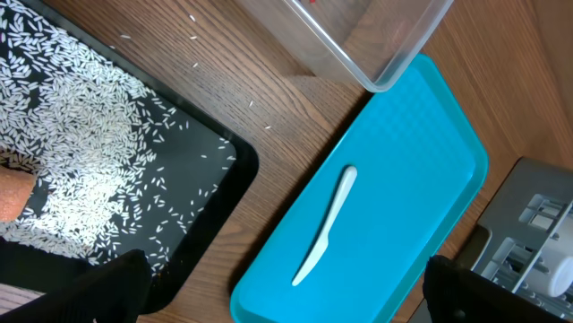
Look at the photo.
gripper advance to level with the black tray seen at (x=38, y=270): 10 centimeters.
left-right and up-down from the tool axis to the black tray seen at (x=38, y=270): Left 20 centimeters / down 11 centimeters.
